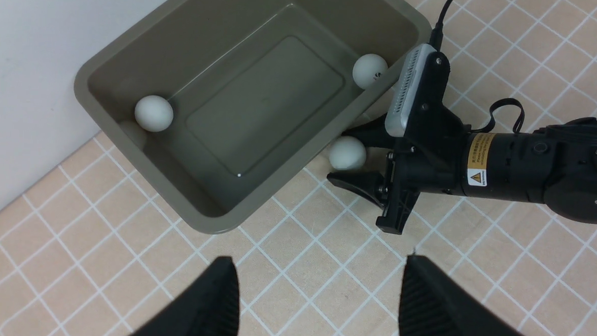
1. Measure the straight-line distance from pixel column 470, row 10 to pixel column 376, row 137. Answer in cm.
24.6 cm
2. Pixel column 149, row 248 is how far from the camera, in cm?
46.7 cm
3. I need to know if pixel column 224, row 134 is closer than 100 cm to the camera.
yes
